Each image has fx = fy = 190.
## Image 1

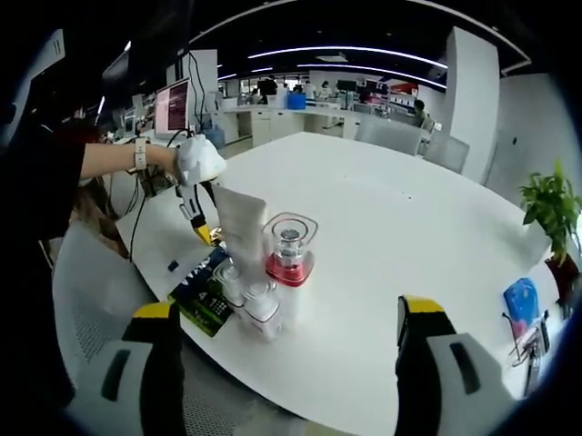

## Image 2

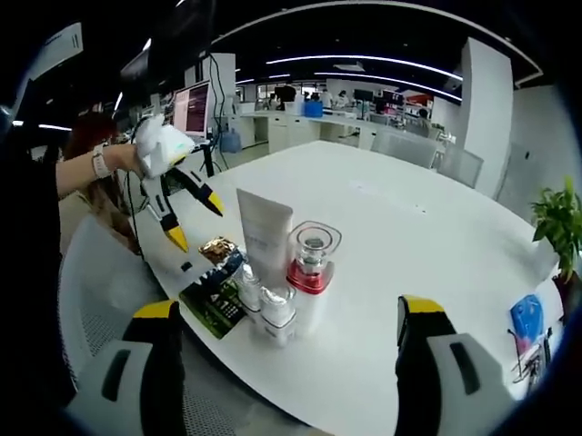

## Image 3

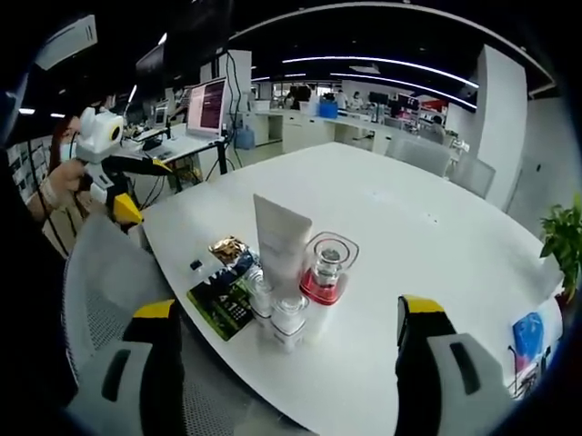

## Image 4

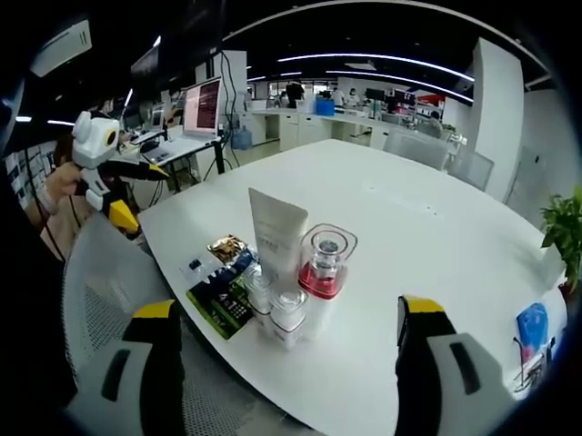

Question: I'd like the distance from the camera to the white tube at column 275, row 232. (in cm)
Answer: Roughly 15.7 centimetres.

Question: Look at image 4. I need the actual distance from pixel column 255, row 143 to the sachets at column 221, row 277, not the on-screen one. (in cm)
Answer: Roughly 368.7 centimetres.

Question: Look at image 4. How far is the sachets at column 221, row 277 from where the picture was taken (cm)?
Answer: Roughly 29.8 centimetres.

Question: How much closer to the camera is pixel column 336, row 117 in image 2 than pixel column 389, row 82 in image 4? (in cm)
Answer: 113.3 centimetres.

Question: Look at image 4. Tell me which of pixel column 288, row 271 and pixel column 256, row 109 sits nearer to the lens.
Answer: Pixel column 288, row 271.

